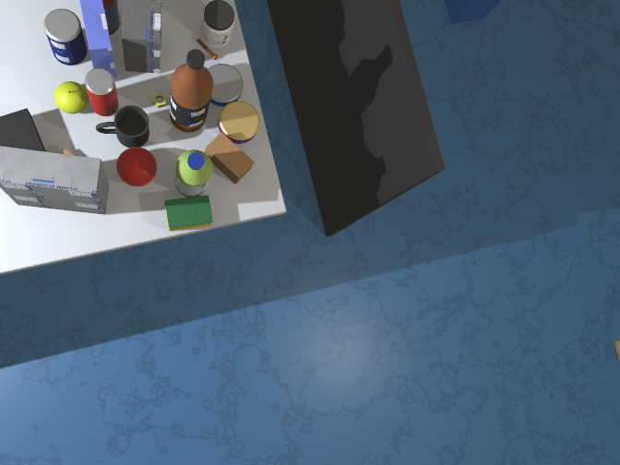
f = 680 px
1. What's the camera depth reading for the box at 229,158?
4.5 feet
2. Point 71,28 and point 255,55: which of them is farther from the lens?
Point 255,55
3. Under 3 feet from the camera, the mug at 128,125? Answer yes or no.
No
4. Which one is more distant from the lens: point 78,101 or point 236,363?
Point 236,363
